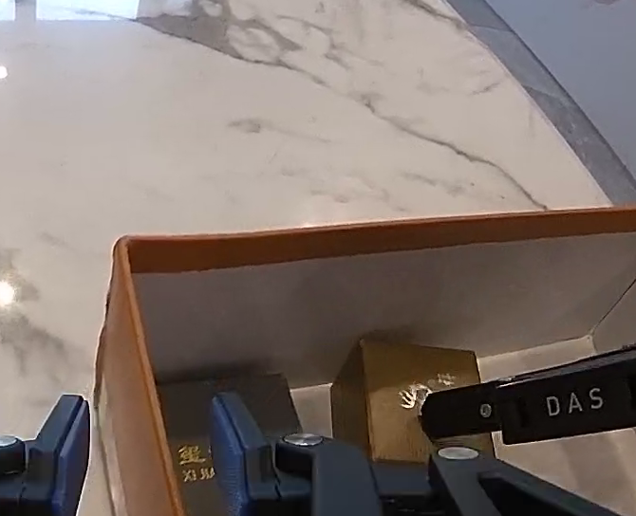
[INFO] the surface at x=442, y=9 camera depth: 0.685 m.
[INFO] the surface at x=46, y=162 distance from viewpoint: 0.389 m.
[INFO] distance to the surface at x=71, y=273 minus distance to the surface at x=18, y=418: 0.060 m.
[INFO] nearer to lens (the surface at x=478, y=126 / the surface at x=209, y=251): The surface at x=209, y=251.
[INFO] the surface at x=283, y=12 distance to camera: 0.582 m.
